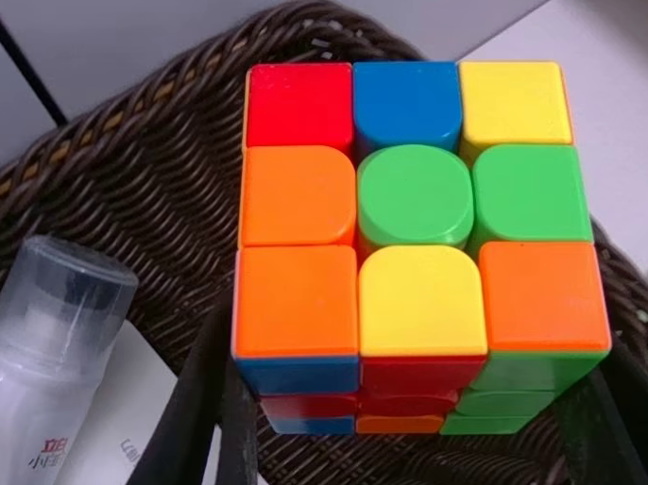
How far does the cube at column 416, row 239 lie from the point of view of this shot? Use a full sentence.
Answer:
Relative to the camera, the cube at column 416, row 239 sits at a depth of 9.8 centimeters.
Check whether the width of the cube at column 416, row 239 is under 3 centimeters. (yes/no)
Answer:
yes
